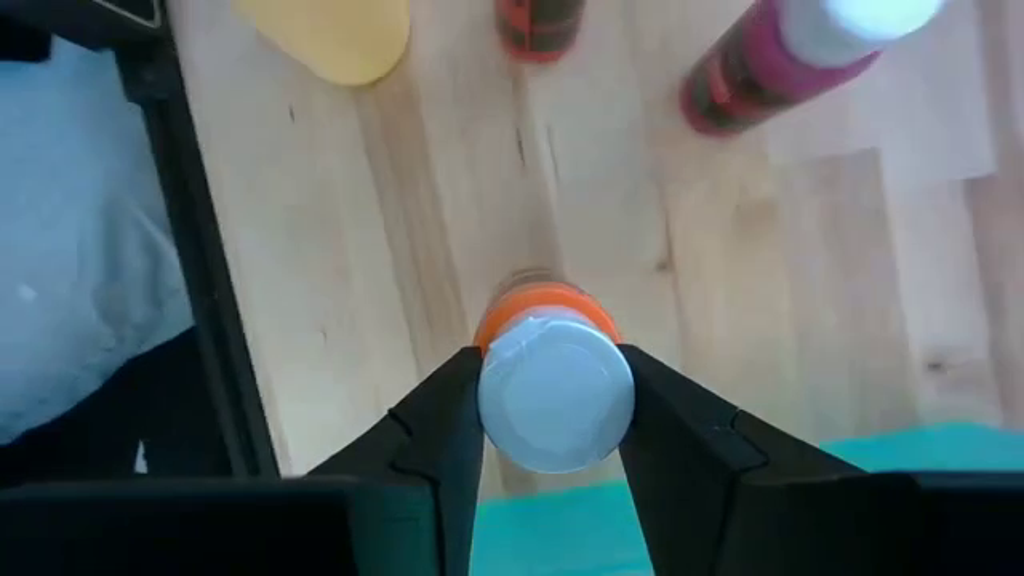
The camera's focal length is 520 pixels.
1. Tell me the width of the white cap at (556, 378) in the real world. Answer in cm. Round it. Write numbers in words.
three centimetres
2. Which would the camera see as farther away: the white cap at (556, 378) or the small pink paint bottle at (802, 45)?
the small pink paint bottle
